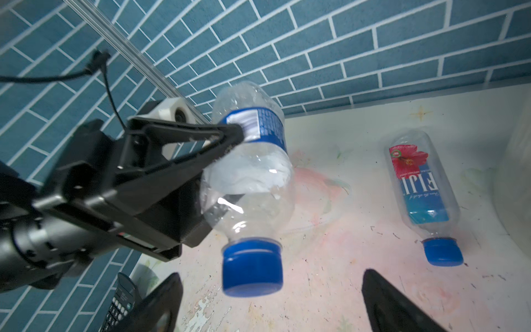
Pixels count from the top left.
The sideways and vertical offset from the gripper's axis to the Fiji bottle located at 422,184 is 190 mm to the right and 26 mm down.
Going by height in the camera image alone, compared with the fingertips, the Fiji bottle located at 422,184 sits higher.
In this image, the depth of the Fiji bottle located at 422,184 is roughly 230 mm.
